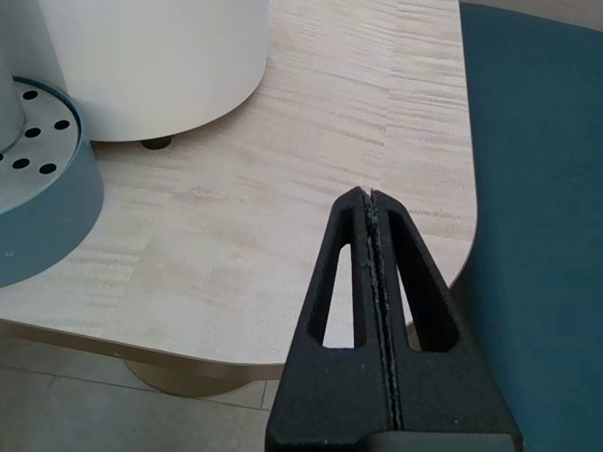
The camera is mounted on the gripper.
Operator: Which object, the spot at (104,298) or the spot at (599,254), has more distance to the camera?
Robot: The spot at (599,254).
Operator: Which object, the spot at (443,151) or the spot at (272,265), has more distance to the camera?
Robot: The spot at (443,151).
Operator: Which object, the spot at (448,119) or the spot at (110,92), has more distance to the camera?
Robot: The spot at (448,119).
Operator: So how far away from us is the spot at (570,218) in this picture? Say it as you would aloud.
Robot: Twenty-nine inches.
